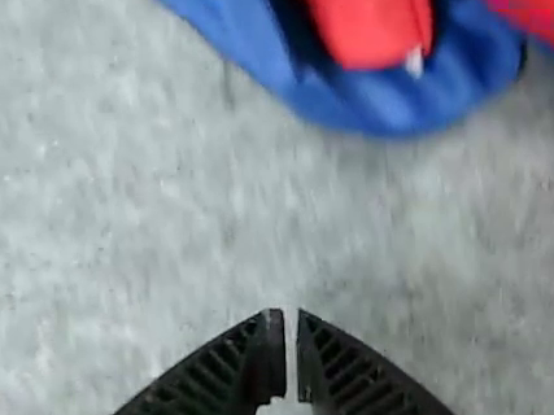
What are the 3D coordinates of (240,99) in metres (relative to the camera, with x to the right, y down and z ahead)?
(-0.010, -0.029, 0.159)

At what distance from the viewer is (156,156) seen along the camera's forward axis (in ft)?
0.527

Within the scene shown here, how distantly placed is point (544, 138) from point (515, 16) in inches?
1.27

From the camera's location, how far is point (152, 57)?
0.166 metres

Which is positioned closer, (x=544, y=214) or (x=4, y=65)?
(x=544, y=214)

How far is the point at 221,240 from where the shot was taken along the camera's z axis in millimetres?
153

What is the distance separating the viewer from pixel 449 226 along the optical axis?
0.467 feet

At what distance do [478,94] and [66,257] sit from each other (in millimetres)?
113

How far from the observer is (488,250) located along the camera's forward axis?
0.139 metres

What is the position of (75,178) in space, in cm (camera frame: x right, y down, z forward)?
(-5.4, -0.8, 16.4)

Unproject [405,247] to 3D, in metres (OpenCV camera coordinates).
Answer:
(0.032, 0.010, 0.143)

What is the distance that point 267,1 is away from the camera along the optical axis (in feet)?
0.428

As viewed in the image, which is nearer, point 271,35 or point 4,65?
point 271,35

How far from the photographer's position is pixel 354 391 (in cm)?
10.0

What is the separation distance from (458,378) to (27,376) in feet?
0.358

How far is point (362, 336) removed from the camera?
0.141m

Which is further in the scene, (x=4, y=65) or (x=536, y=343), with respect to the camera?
(x=4, y=65)

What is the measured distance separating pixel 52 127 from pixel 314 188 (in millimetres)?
76

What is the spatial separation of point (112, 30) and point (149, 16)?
11mm

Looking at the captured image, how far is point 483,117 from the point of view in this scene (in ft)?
0.478

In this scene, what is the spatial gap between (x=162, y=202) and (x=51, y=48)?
5.7 cm
